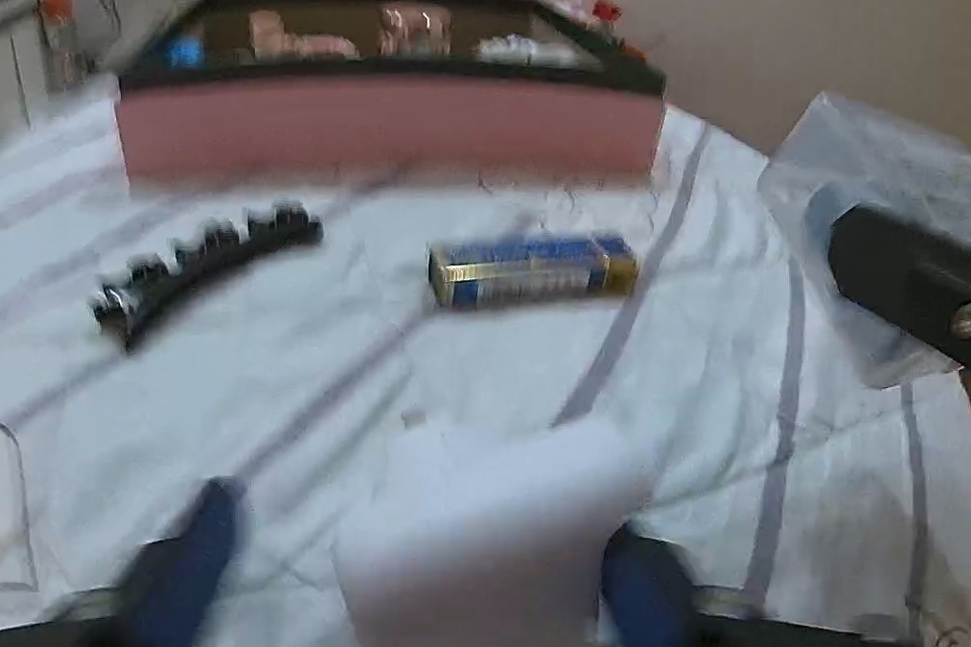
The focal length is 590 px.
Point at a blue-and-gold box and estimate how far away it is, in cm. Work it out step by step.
Location: (532, 272)
Endpoints: (530, 235), (536, 303)
Apparent size = sqrt((536 - 530)**2 + (303 - 235)**2) = 68 px
Actual size ~ 2.6 cm
Depth = focal length * actual size / apparent size = 590 * 2.6 / 68 = 22.6 cm
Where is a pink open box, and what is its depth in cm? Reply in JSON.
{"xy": [388, 133], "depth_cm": 27.2}
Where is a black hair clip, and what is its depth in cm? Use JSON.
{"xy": [201, 272], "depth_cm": 20.0}
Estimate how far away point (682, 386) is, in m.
0.176
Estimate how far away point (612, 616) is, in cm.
8.9
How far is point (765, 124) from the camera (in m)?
1.562
